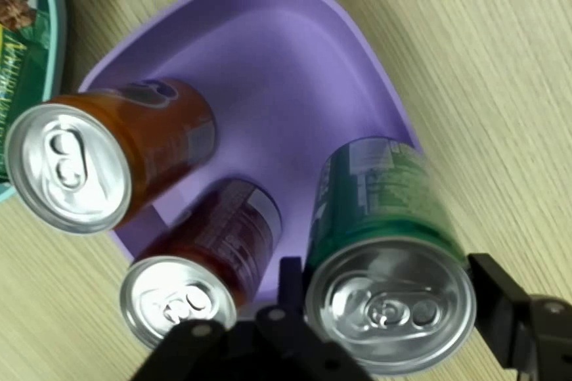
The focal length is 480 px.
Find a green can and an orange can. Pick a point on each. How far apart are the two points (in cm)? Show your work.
Green can: at (391, 304), depth ~ 14.6 cm
Orange can: at (108, 143), depth ~ 18.4 cm
Difference in the image plane ~ 11.6 cm
Depth difference = 18.4 - 14.6 = 3.8 cm
Straight-line distance = sqrt(difference in the image plane**2 + depth difference**2) = sqrt(11.6**2 + 3.8**2) = 12.2 cm
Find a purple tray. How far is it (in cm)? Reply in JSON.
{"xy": [274, 56], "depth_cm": 26.4}
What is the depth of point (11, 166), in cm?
19.5
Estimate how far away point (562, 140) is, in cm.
26.2
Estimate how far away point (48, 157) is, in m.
0.190
